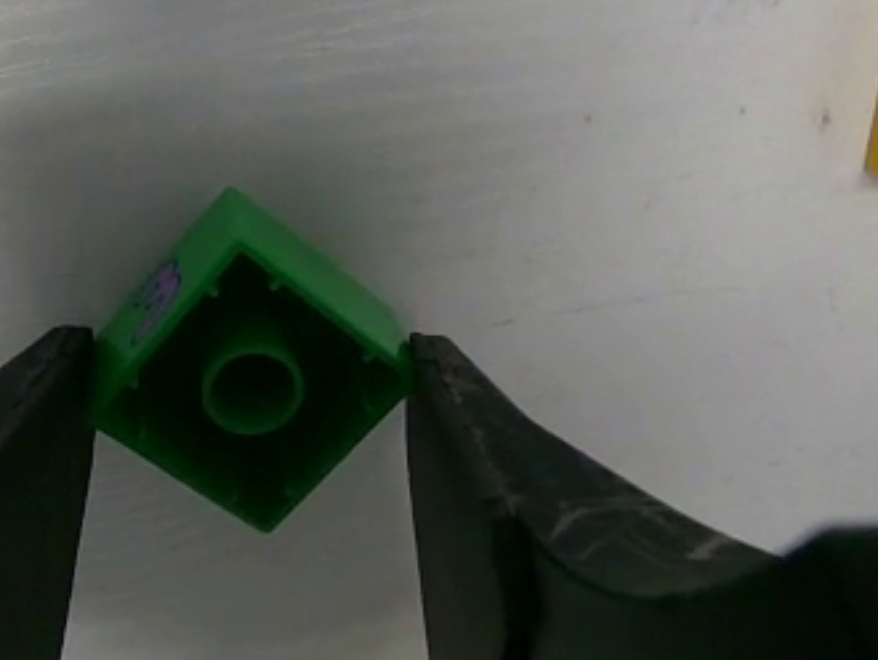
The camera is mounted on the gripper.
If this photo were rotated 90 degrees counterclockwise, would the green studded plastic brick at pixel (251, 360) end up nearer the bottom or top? Bottom.
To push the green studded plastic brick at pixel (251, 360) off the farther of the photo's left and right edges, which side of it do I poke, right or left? Left.
